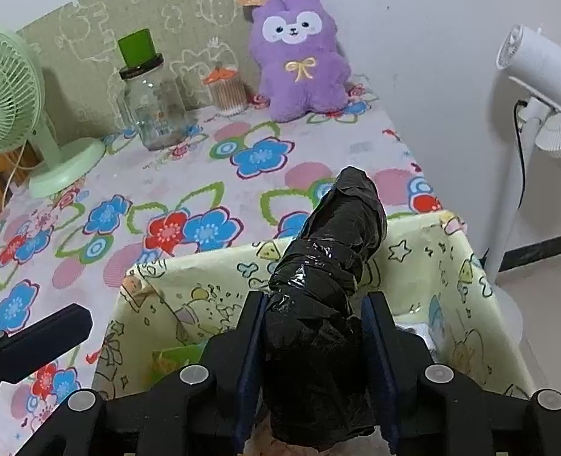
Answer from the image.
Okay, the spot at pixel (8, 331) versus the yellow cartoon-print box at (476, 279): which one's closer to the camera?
The yellow cartoon-print box at (476, 279).
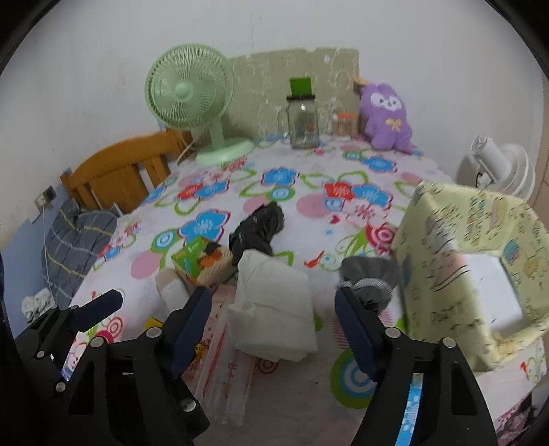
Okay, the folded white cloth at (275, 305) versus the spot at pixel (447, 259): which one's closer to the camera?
The spot at pixel (447, 259).
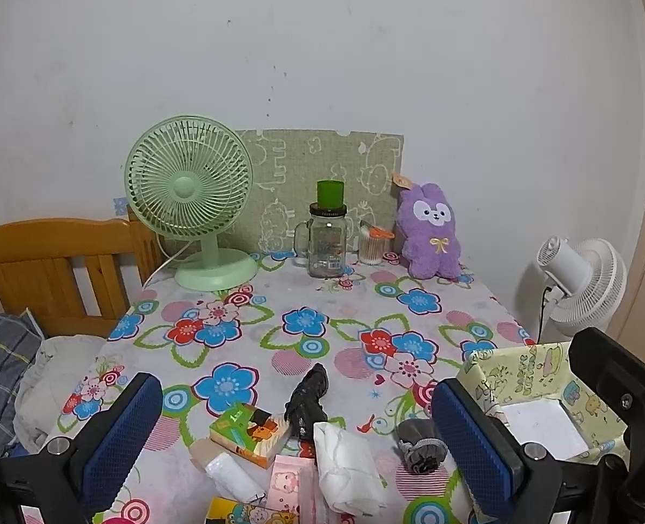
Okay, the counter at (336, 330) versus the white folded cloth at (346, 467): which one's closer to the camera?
The white folded cloth.
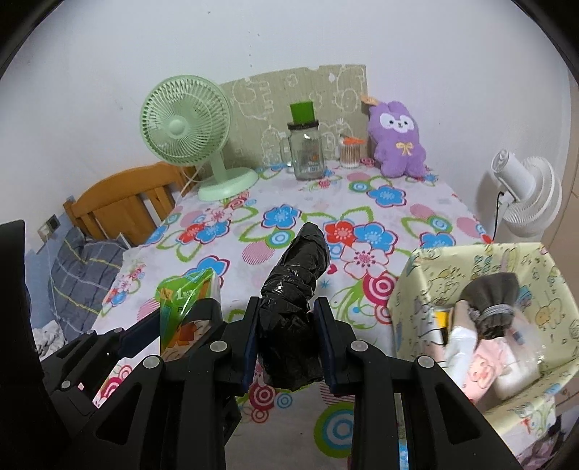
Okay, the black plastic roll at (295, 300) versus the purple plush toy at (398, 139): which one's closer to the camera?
The black plastic roll.
